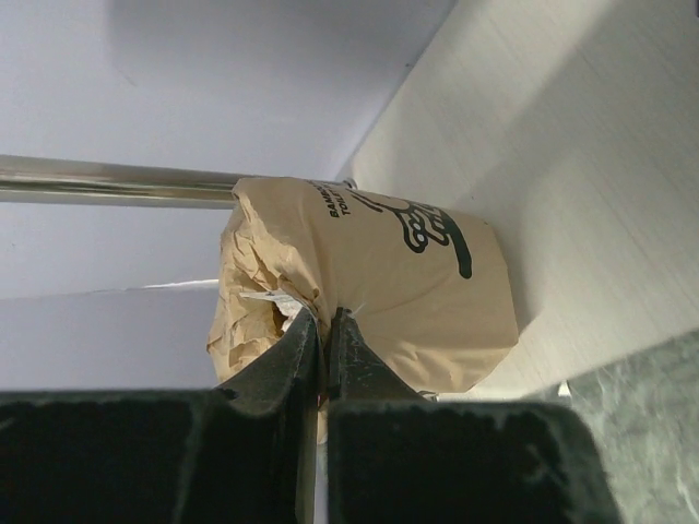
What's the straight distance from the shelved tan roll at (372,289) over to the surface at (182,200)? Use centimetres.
~16.1 cm
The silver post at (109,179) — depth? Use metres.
The silver post at (109,179) sits about 0.236 m away.
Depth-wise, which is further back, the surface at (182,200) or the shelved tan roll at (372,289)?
The surface at (182,200) sits farther back.
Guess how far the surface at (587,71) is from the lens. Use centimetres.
It's about 18.0 cm away.
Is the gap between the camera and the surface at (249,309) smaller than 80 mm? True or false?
false
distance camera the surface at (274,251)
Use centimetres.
Somewhere near 14.4 cm.
